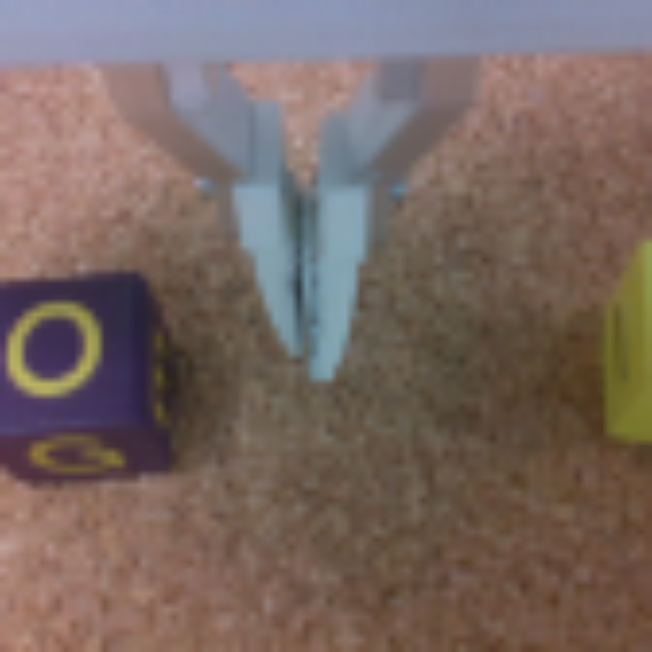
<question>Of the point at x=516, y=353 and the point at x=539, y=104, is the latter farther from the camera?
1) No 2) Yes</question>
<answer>2) Yes</answer>
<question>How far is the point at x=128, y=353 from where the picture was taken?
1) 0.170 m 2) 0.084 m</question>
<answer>1) 0.170 m</answer>
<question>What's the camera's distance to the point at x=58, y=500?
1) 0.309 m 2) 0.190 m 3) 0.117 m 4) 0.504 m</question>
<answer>2) 0.190 m</answer>
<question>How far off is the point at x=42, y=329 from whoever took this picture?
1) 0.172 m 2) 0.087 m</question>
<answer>1) 0.172 m</answer>
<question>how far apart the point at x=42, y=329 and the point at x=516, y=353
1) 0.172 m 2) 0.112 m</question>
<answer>2) 0.112 m</answer>
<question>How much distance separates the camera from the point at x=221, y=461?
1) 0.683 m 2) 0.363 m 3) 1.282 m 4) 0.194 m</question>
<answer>4) 0.194 m</answer>
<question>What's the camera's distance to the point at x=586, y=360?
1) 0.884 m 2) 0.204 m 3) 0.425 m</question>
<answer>2) 0.204 m</answer>
